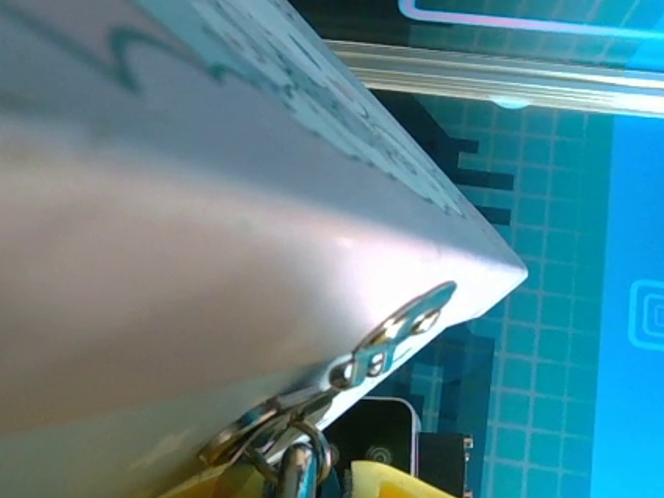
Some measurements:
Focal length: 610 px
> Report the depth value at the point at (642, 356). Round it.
About 67 centimetres.
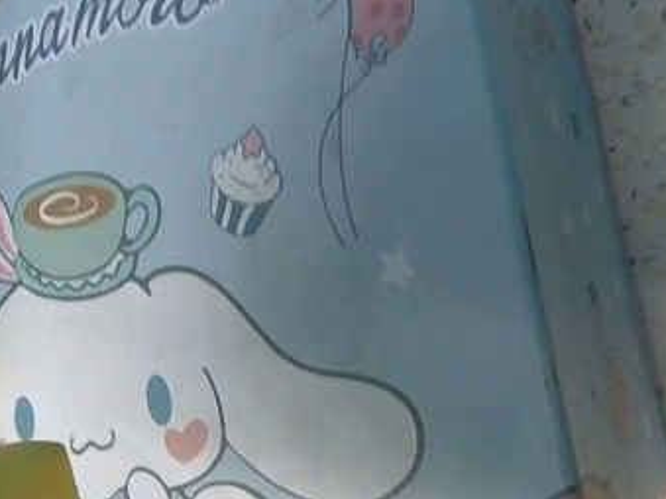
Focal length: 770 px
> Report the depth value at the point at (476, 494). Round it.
About 10 centimetres.
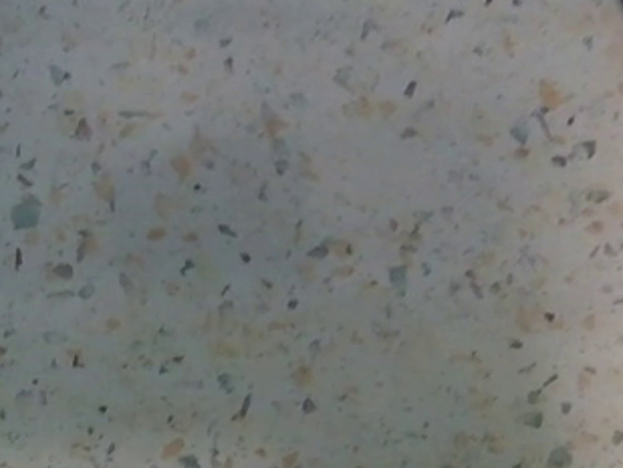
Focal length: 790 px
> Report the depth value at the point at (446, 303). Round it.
About 12 centimetres.
